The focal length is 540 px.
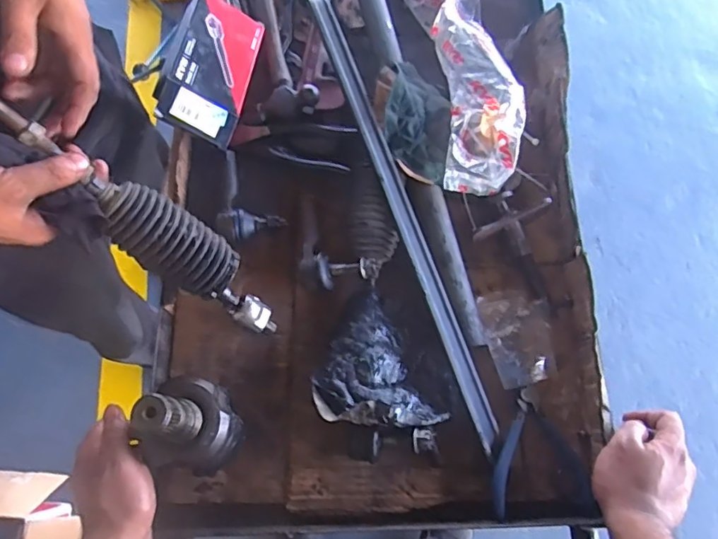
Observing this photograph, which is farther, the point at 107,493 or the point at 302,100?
the point at 302,100

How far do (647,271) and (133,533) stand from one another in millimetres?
1444

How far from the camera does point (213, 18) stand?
0.641 meters

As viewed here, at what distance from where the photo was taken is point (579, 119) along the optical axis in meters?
1.609

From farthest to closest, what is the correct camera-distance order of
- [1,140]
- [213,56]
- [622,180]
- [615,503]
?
[622,180], [213,56], [615,503], [1,140]

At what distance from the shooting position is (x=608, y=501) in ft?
1.555

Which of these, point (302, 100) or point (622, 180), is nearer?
point (302, 100)

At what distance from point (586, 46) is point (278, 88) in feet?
4.724

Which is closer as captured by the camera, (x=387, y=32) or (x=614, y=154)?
(x=387, y=32)

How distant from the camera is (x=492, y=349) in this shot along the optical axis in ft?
1.902

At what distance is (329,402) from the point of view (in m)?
0.529

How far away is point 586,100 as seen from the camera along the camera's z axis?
165.8cm

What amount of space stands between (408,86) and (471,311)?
0.881 ft

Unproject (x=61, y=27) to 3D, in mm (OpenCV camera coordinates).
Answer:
(-239, -195, 433)

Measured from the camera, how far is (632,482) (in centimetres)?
47.0

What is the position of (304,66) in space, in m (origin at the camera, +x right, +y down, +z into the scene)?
(-0.070, -0.263, 0.699)

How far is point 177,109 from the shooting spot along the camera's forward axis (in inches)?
22.91

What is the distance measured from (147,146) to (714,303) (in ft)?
4.826

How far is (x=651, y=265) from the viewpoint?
58.97 inches

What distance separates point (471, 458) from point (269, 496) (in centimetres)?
20.8

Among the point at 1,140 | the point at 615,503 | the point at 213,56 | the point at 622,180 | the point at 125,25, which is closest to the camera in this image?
the point at 1,140

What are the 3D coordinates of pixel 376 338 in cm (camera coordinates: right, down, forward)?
(1.8, 7.1, 55.5)

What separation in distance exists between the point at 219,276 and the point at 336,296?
0.136 metres
